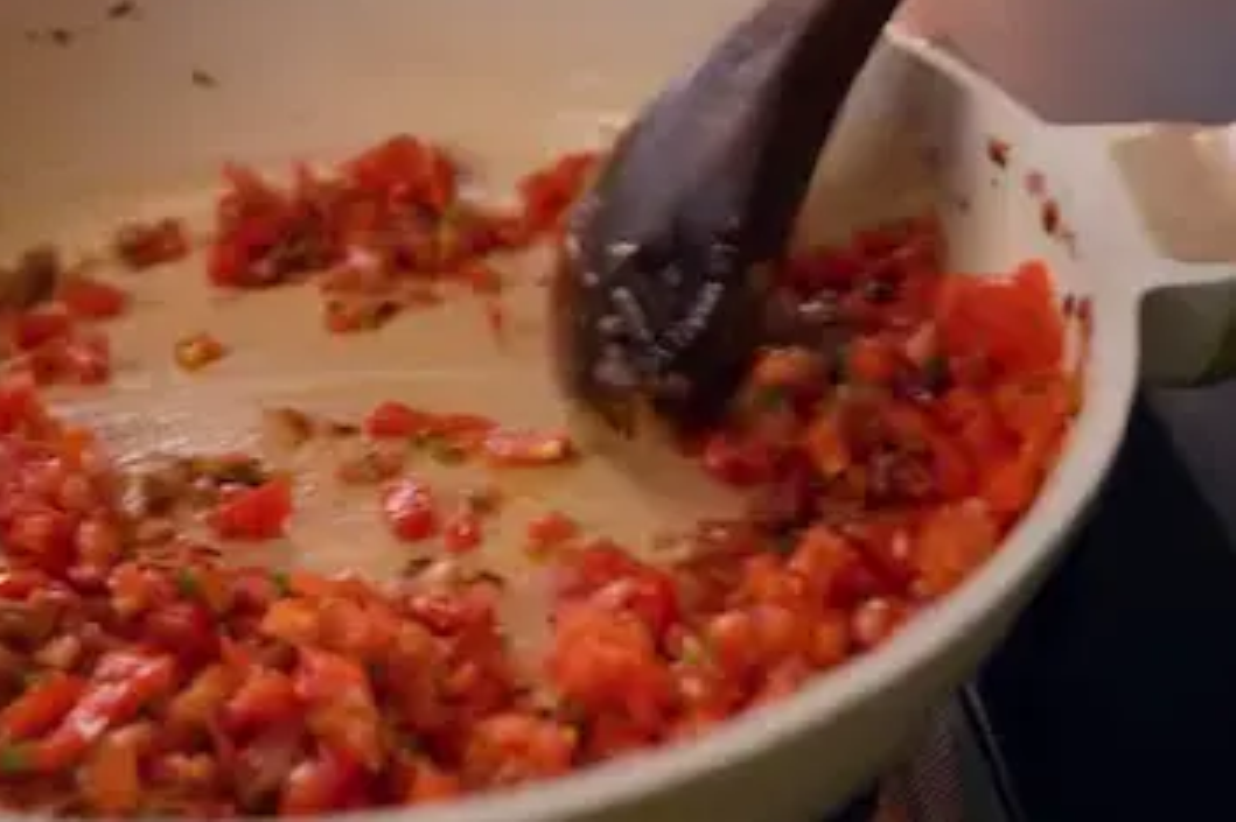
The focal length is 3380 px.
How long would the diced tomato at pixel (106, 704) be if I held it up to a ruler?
~2.4 cm

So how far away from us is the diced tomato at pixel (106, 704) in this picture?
~47.8 cm

